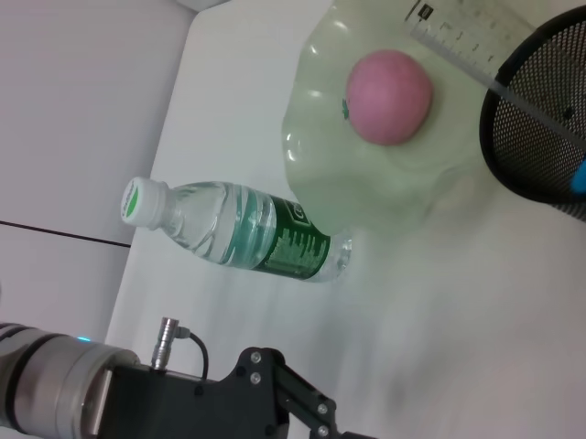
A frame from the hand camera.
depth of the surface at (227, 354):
54.9 centimeters
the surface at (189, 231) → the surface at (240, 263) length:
4.4 centimeters
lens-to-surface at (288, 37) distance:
59.1 centimeters
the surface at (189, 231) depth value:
37.2 centimeters
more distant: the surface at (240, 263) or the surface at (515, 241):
the surface at (240, 263)
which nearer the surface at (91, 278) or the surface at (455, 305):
the surface at (455, 305)
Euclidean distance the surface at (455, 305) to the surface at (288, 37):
35.8 centimeters
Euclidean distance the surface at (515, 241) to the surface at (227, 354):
31.6 centimeters
